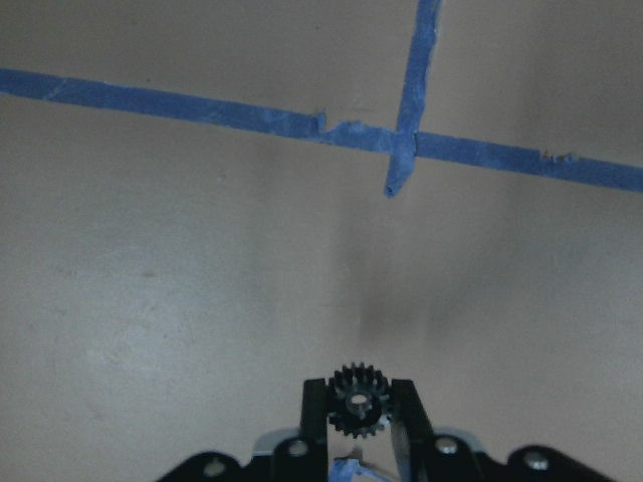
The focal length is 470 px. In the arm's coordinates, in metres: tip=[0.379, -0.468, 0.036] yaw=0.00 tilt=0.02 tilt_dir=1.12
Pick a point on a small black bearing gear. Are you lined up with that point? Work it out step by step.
Small black bearing gear: pixel (358, 389)
Where the gripper would land: (357, 409)
Error right in the picture ≈ 0.000 m
Error up in the picture ≈ 0.011 m
Picture right, in the arm's axes = (cos(yaw), sin(yaw)) = (cos(0.00), sin(0.00)) = (1.000, 0.000)
Picture up, in the arm's axes = (-sin(yaw), cos(yaw)) = (0.000, 1.000)
Move = error right · picture right + error up · picture up = 0.000 · (1.000, 0.000) + 0.011 · (0.000, 1.000) = (0.000, 0.011) m
Goal = tip + move = (0.379, -0.468) + (0.000, 0.011) = (0.379, -0.457) m
Distance to move = √(0.000² + 0.011²) = 0.011 m
Lined up (within 0.02 m)? 0.011 < 0.02, so yes
